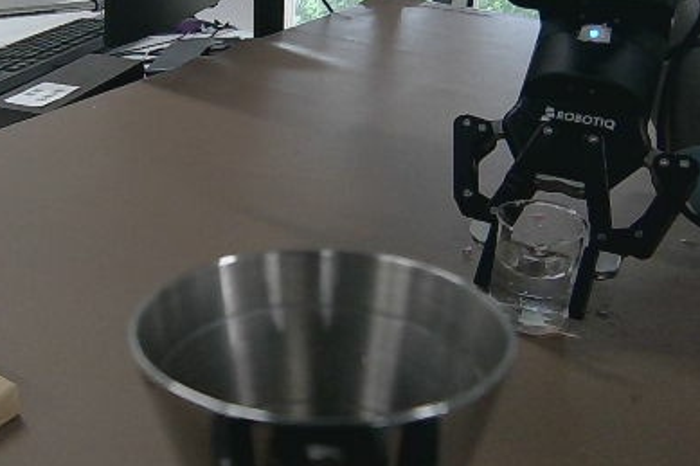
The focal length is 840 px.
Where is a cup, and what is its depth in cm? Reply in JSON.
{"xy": [344, 461], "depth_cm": 18.7}
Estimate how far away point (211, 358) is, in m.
0.251
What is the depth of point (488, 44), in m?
1.068
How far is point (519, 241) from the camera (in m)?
0.456
